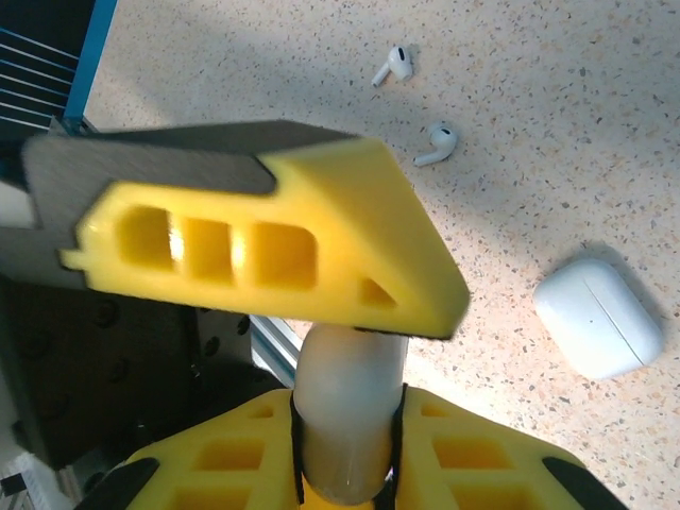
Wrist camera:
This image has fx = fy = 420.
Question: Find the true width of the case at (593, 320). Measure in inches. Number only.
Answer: 1.7

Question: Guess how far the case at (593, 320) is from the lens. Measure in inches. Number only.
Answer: 8.2

